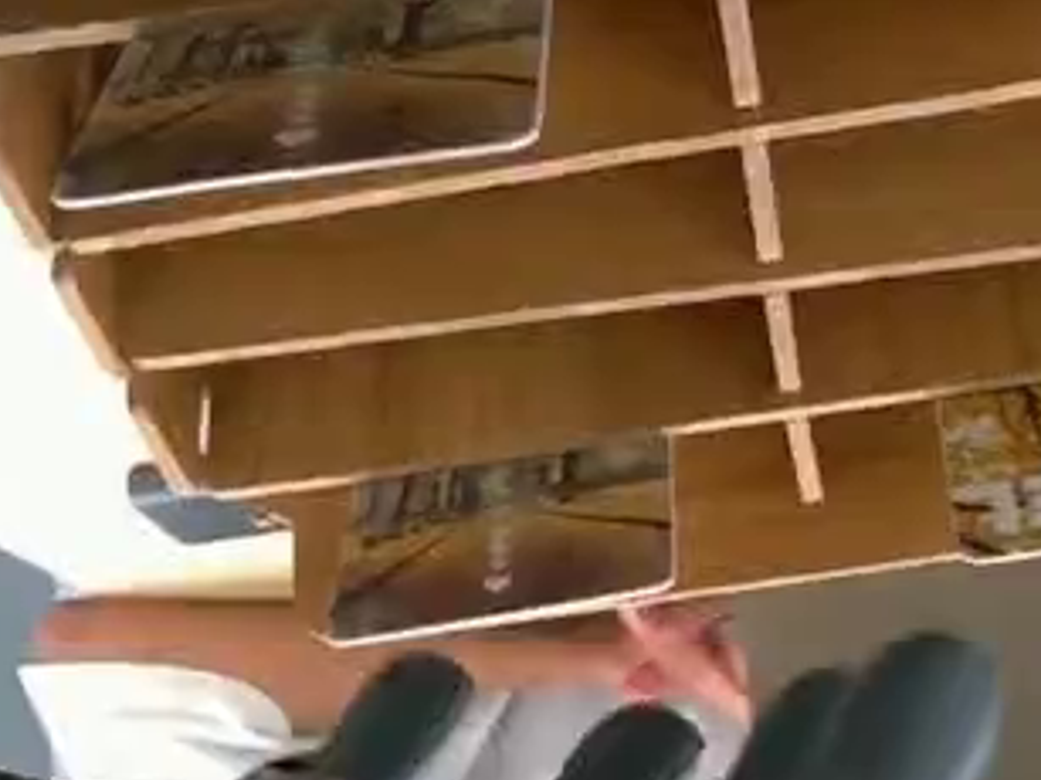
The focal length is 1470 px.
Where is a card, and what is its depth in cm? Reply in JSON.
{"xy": [378, 76], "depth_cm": 16.9}
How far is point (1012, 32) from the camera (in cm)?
19.0
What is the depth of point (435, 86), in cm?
16.5
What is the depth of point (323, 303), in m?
0.22
